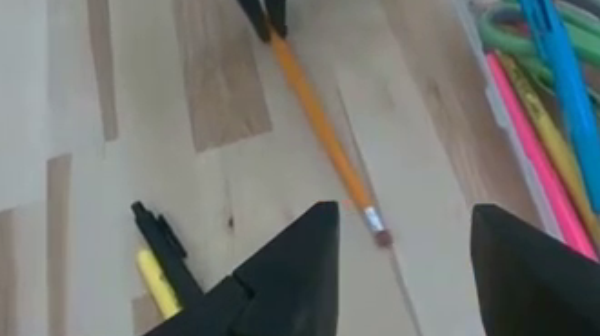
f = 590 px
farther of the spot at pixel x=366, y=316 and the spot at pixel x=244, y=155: the spot at pixel x=244, y=155
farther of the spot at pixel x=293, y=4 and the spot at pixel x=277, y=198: the spot at pixel x=293, y=4
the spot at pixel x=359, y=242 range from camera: 30.2 cm
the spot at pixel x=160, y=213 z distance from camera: 33.1 cm
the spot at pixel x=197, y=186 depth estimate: 33.5 cm
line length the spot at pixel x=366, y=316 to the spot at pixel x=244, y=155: 11.4 cm
